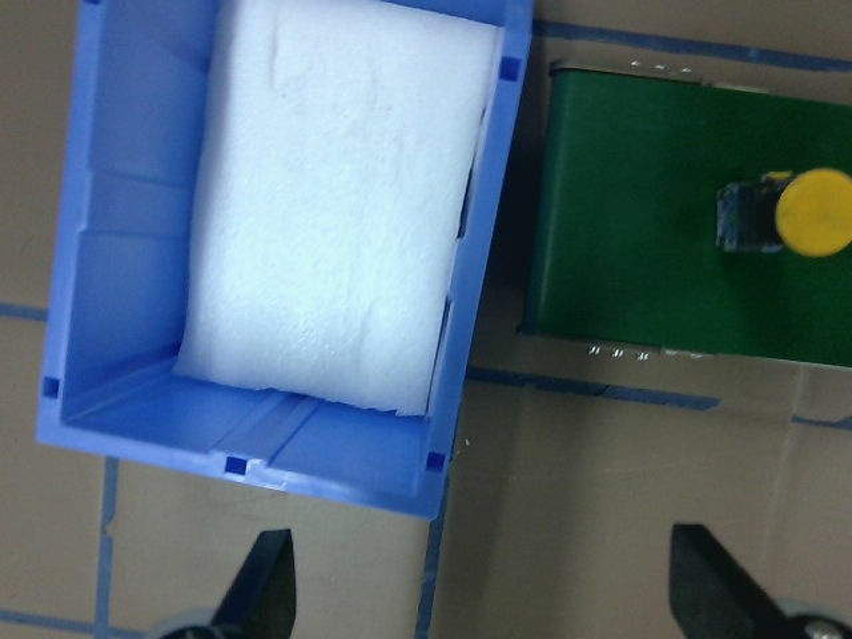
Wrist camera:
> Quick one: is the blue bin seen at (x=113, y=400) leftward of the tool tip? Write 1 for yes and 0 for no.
1
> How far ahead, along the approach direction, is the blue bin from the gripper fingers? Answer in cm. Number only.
18.1
